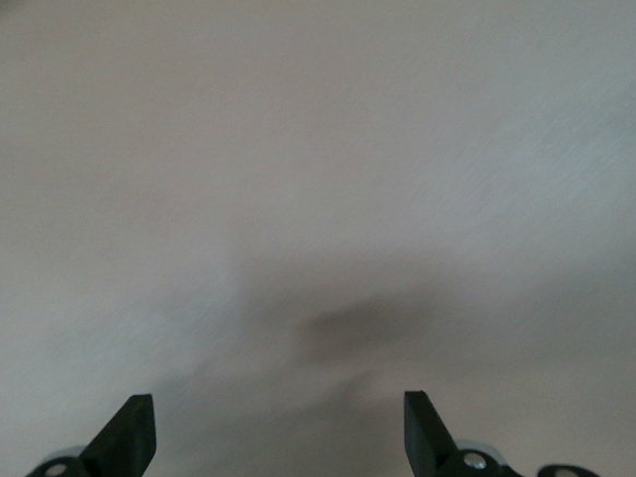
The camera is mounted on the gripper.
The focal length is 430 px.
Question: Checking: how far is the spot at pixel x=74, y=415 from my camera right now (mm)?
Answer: 210 mm.

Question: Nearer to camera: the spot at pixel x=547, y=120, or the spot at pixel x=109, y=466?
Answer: The spot at pixel x=109, y=466.

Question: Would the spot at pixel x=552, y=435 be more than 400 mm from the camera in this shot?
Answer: No.

